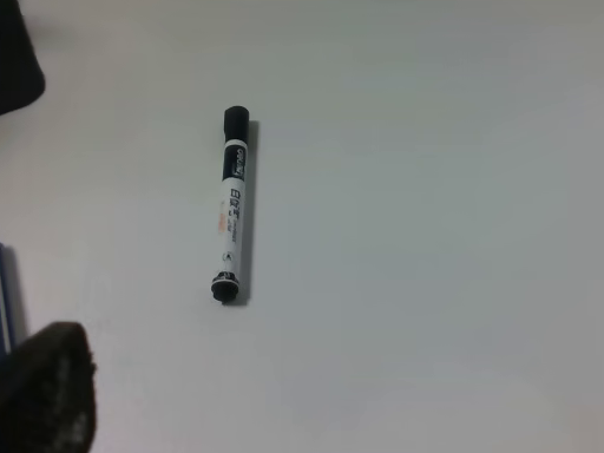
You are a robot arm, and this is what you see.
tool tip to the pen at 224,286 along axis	0.247 meters
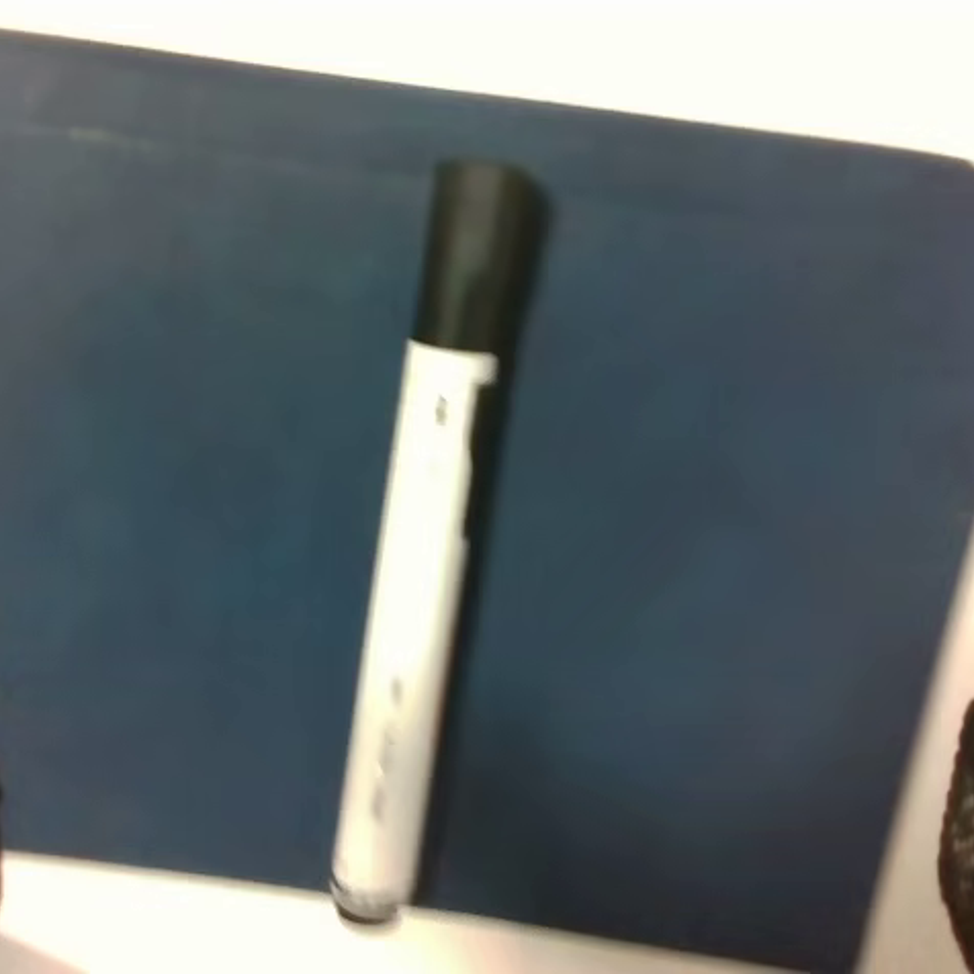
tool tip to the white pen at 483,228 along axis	0.106 meters
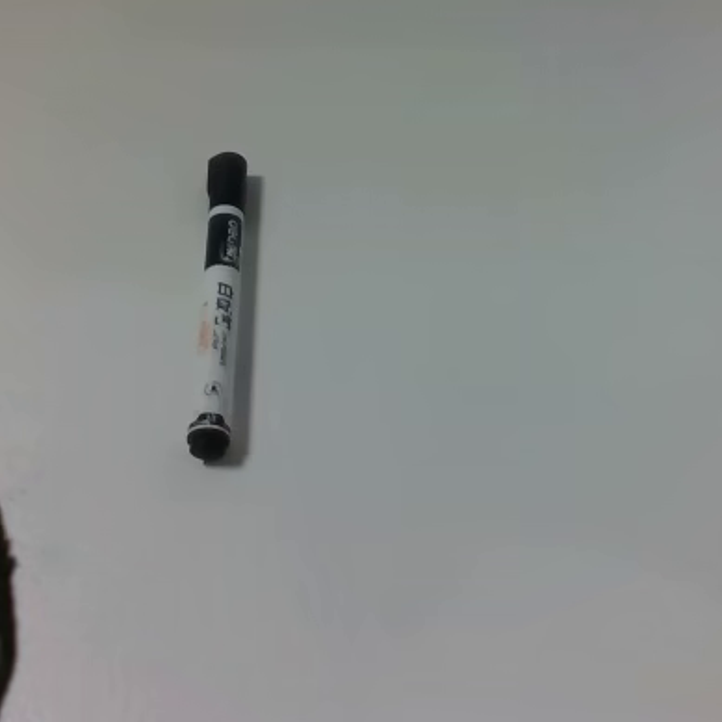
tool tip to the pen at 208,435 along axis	0.247 meters
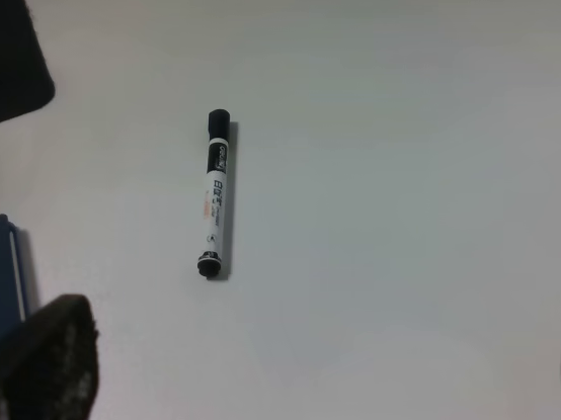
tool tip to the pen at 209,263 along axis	0.247 meters
